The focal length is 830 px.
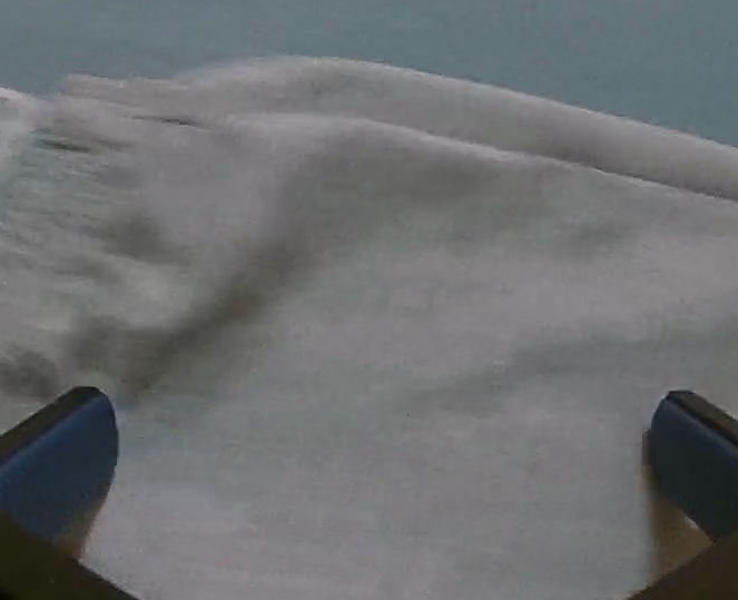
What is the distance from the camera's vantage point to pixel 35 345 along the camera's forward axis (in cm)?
15.1

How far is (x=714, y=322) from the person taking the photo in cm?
15.8

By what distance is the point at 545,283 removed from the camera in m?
0.164

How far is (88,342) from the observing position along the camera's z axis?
15.2cm

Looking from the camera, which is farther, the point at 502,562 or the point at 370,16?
the point at 370,16

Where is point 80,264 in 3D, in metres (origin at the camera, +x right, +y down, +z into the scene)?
(-0.057, -0.006, 0.157)

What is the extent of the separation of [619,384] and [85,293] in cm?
10.4

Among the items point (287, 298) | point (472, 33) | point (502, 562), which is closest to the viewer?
point (502, 562)

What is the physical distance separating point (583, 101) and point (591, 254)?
0.051 meters

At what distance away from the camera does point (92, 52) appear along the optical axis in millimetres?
211

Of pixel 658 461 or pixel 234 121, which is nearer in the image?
pixel 658 461

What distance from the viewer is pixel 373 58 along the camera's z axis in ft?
0.679

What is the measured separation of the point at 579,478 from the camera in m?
0.144

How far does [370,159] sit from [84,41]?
10.1 centimetres

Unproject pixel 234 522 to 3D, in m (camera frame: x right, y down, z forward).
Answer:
(-0.023, 0.039, 0.140)

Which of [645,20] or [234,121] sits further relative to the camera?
[645,20]

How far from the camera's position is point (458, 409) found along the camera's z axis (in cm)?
15.2

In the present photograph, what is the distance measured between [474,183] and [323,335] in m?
0.045

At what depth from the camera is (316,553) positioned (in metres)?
0.138

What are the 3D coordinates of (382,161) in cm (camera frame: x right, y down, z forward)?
(0.3, -2.8, 17.0)

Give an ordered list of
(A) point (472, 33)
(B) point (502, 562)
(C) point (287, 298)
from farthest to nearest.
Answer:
1. (A) point (472, 33)
2. (C) point (287, 298)
3. (B) point (502, 562)

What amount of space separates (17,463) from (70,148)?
0.081 meters

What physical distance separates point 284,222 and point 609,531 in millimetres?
87
